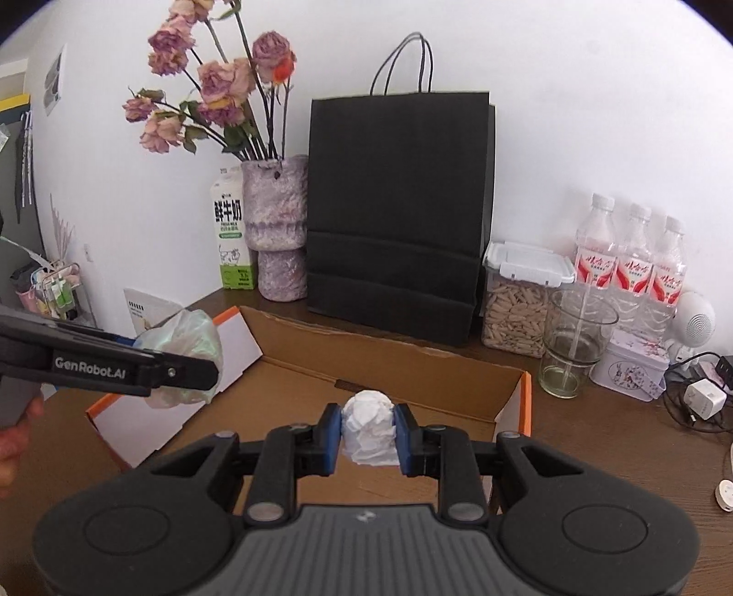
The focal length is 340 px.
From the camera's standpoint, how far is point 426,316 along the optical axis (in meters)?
0.458

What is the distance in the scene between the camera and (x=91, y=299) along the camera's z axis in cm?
133.1

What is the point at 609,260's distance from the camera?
0.367 metres

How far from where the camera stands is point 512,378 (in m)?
0.291

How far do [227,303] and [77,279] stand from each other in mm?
1407

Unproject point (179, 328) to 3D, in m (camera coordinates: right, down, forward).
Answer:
(-0.117, -0.001, 0.189)

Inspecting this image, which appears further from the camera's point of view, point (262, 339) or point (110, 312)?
point (110, 312)

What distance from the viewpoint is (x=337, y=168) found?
0.427 metres

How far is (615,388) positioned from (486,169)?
318 millimetres

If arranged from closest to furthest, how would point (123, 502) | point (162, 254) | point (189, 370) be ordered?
1. point (123, 502)
2. point (189, 370)
3. point (162, 254)

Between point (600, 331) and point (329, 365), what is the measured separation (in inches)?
11.75

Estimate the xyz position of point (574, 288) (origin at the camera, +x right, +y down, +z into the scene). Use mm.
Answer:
(253, -52, 359)

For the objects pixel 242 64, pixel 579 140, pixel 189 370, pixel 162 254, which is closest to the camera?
pixel 189 370

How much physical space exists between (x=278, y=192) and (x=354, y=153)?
136 millimetres

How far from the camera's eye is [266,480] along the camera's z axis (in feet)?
0.218

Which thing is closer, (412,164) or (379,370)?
(379,370)

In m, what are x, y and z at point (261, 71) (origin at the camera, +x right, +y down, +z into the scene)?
(-0.136, -0.335, 0.330)

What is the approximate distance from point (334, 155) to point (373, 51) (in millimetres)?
218

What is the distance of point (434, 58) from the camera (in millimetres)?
384

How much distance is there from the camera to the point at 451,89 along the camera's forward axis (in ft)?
1.314

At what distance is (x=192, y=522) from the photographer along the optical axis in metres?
0.048

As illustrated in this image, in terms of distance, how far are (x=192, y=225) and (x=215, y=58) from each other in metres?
0.427
